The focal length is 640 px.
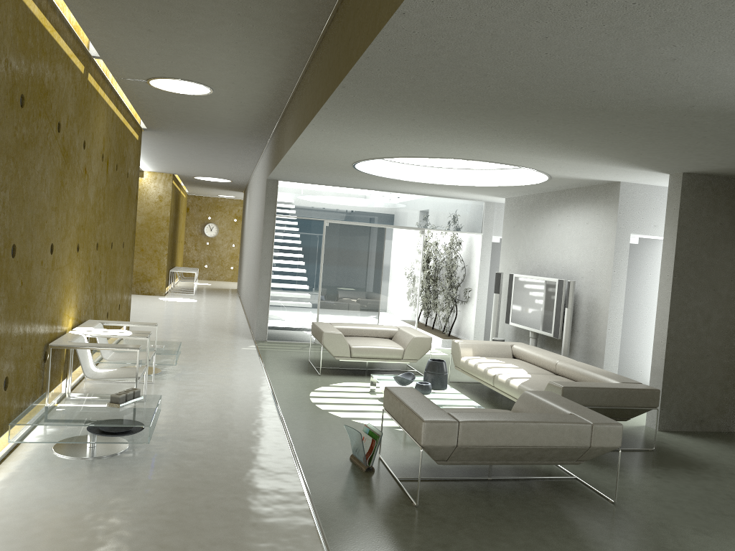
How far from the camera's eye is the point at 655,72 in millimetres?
3371

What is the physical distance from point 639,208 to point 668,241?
3.47ft

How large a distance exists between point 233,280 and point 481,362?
19.0 meters

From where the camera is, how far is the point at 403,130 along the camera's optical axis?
5523 millimetres

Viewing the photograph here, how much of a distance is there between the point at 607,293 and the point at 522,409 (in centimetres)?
310

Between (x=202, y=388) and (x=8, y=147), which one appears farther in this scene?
(x=202, y=388)

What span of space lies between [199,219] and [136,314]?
12.6 metres

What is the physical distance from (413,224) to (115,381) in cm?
590

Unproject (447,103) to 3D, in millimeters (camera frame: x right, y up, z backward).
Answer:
(556, 1194, -4421)

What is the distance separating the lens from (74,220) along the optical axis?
19.6 feet

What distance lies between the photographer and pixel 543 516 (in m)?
4.16

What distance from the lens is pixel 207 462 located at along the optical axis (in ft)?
15.3

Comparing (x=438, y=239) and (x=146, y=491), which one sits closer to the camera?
(x=146, y=491)

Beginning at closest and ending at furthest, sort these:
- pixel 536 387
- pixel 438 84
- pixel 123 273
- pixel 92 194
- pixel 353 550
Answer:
1. pixel 353 550
2. pixel 438 84
3. pixel 536 387
4. pixel 92 194
5. pixel 123 273

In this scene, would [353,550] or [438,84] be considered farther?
[438,84]

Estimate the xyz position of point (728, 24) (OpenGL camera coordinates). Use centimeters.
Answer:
(151, 105, -266)

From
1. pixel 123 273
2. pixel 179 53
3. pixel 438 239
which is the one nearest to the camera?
pixel 179 53

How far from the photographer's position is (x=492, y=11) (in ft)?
8.96

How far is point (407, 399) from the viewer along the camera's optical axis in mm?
4662

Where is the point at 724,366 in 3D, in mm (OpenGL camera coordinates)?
(3818, -971, -6805)

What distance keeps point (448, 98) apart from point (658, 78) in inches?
52.1

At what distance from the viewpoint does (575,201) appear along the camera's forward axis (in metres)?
8.52

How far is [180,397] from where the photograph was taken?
6.51 m
